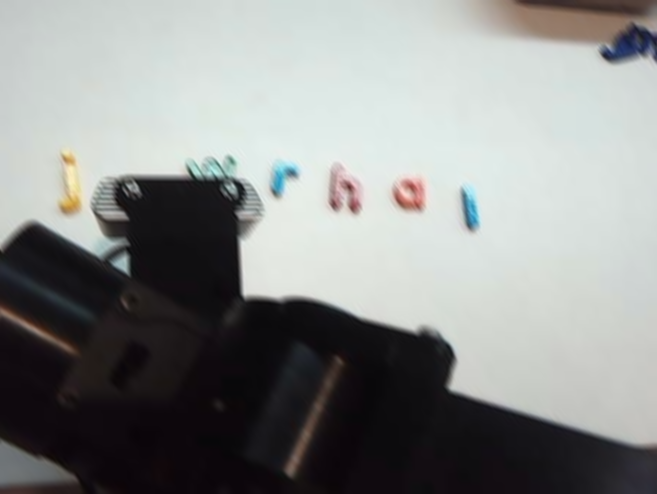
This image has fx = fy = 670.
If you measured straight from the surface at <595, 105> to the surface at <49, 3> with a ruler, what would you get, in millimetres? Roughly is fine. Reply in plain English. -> That's roughly 425 mm.
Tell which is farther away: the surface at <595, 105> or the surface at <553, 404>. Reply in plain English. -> The surface at <595, 105> is more distant.
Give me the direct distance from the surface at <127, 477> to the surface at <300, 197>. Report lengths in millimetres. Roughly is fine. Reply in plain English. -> roughly 296 mm
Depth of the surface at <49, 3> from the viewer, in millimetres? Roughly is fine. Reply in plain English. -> About 471 mm from the camera.
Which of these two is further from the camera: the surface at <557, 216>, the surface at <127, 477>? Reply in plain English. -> The surface at <557, 216> is further away.
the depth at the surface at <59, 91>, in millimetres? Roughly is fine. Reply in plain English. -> Somewhere near 450 mm.
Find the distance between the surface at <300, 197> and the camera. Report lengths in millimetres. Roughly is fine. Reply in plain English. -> Maybe 463 mm.
